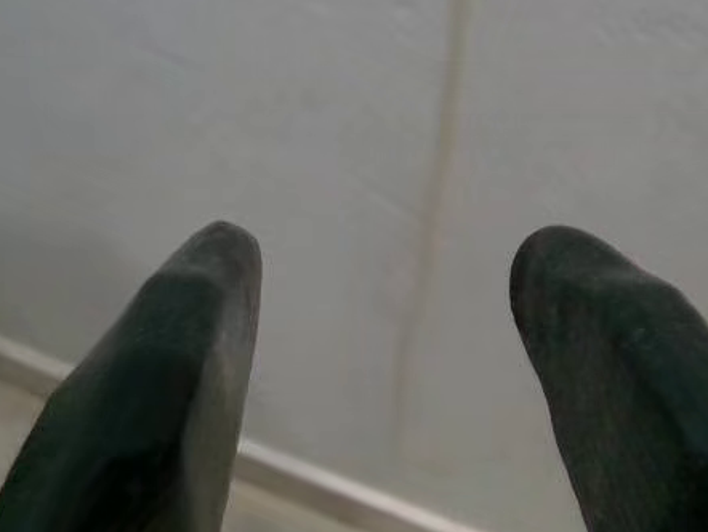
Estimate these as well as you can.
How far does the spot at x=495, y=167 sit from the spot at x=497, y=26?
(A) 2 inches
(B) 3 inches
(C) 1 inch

(B)

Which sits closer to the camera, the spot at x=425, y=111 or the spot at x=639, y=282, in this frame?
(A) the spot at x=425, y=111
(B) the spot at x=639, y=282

(B)

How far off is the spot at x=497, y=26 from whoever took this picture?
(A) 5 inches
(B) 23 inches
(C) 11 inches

(C)

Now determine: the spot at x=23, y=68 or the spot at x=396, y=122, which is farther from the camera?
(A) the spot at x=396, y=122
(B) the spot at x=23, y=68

(B)

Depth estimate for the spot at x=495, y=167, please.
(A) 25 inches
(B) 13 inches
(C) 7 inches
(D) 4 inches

(B)

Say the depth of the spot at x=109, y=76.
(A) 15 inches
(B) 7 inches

(A)

